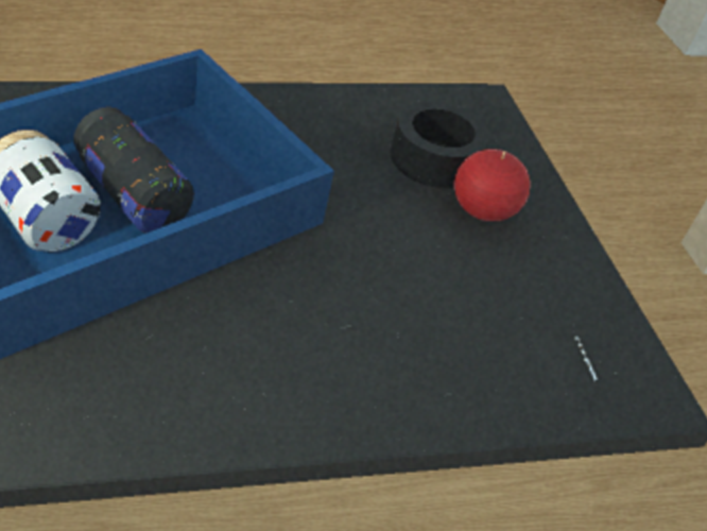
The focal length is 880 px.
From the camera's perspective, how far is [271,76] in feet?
9.29

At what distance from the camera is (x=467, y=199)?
986 millimetres

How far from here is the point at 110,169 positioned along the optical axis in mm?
884

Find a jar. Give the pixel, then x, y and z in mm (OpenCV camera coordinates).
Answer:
[133, 169], at (-223, -97, 872)

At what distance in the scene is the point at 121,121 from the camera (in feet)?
3.00

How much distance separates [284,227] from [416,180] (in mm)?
201

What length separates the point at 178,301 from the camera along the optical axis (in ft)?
2.80

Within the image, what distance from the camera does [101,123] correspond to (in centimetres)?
90.9

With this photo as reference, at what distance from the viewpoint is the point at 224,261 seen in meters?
0.90

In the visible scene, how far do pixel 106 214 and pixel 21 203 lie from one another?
116 mm

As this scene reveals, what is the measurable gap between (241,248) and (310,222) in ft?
0.30

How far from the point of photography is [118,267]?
2.596 ft

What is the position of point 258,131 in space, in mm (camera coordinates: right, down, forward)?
(-108, -152, 984)

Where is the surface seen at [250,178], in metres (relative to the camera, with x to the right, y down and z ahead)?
(-0.118, -0.099, 0.997)
